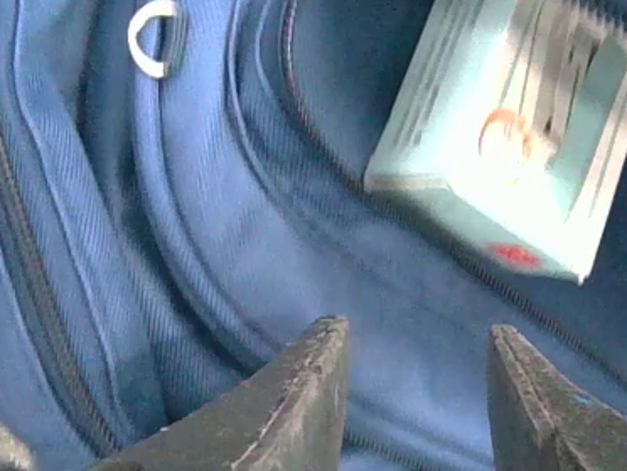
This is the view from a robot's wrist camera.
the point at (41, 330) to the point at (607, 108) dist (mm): 139
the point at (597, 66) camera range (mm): 172
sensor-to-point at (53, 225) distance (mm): 151
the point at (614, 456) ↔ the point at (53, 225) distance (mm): 115
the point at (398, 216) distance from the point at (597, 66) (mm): 61
